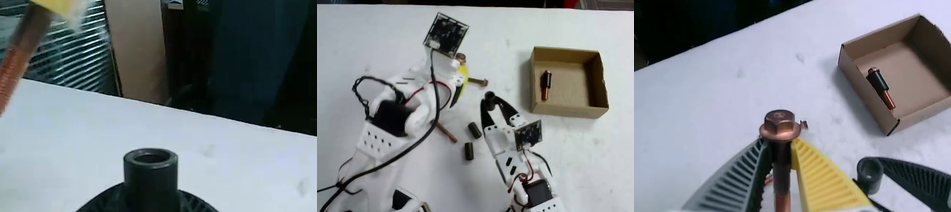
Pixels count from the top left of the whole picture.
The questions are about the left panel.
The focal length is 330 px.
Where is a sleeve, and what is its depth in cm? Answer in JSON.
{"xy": [150, 185], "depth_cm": 11.6}
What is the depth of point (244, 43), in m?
0.45
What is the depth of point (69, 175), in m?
0.34
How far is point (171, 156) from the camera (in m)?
0.12
